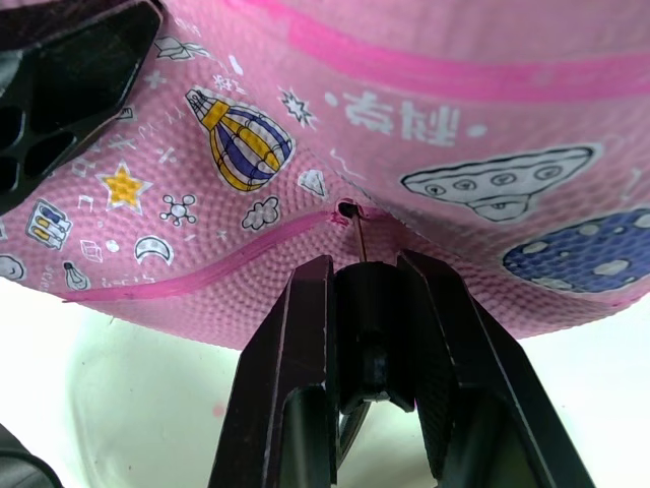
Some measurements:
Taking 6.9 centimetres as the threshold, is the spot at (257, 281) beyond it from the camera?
yes
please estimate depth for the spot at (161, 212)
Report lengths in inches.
I'd estimate 3.8 inches.
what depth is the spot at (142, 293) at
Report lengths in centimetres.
10.5 centimetres, roughly.
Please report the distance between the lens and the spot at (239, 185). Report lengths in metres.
I'd say 0.100 metres.
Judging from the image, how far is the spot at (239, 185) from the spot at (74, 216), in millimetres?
Roughly 40 millimetres.
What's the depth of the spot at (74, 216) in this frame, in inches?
About 3.7 inches from the camera.
